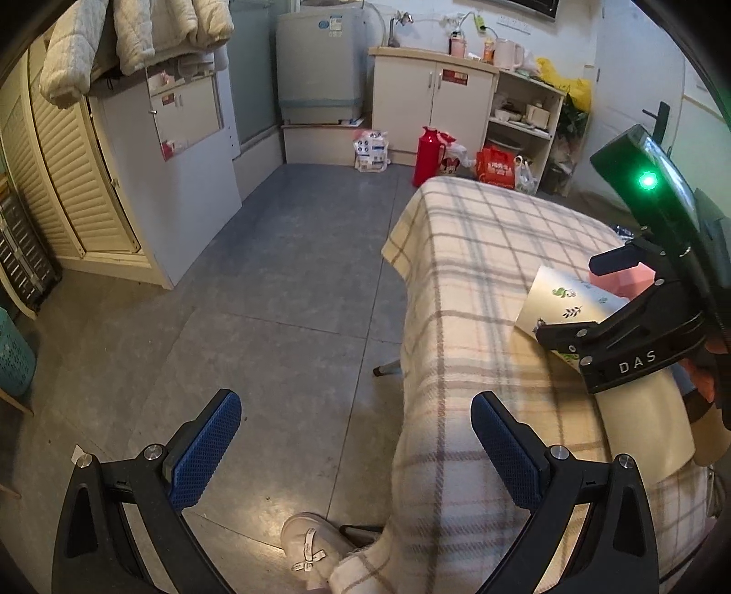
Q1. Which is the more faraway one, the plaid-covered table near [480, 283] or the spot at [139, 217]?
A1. spot at [139, 217]

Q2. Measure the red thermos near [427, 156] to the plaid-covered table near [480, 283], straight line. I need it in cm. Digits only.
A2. 134.7

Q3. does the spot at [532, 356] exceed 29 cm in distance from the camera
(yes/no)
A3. No

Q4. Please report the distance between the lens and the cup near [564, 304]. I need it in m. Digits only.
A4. 0.151

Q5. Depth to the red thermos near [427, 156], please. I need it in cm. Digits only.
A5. 128.2

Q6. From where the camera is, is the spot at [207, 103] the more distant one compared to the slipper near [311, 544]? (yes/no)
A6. Yes

